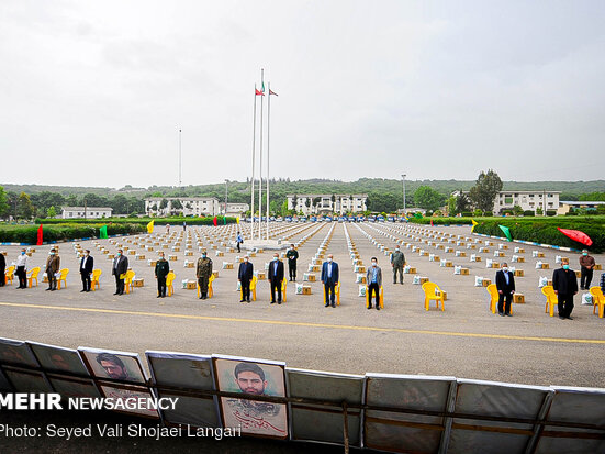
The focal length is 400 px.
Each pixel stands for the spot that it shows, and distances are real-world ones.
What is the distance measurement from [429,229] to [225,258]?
46.2 meters

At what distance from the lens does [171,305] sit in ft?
45.0

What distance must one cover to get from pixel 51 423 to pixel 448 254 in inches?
1187

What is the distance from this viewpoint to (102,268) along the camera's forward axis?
78.5 feet

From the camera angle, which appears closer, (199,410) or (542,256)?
(199,410)

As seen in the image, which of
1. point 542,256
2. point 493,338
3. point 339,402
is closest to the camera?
point 339,402

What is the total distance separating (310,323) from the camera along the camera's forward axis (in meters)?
11.0

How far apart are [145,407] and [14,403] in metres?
2.18

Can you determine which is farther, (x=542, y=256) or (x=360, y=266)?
(x=542, y=256)

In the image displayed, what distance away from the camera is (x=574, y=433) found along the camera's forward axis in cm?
406

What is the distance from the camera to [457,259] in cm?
2815

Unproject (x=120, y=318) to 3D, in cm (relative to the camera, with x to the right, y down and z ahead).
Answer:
(-528, 265, 1164)

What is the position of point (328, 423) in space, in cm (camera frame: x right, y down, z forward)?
(31, 227, 455)

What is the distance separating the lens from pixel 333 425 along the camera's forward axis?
15.0 ft

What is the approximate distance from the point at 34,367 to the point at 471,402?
5.43m

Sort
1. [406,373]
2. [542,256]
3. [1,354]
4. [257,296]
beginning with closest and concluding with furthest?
1. [1,354]
2. [406,373]
3. [257,296]
4. [542,256]

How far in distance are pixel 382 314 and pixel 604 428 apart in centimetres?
824

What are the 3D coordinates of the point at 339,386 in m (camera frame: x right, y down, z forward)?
(0.41, 1.73, 4.30)

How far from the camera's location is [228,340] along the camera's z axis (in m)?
9.37

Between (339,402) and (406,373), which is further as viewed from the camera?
(406,373)

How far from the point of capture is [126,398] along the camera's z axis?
16.7 feet

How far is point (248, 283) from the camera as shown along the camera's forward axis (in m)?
14.0

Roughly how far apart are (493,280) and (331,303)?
9604 mm
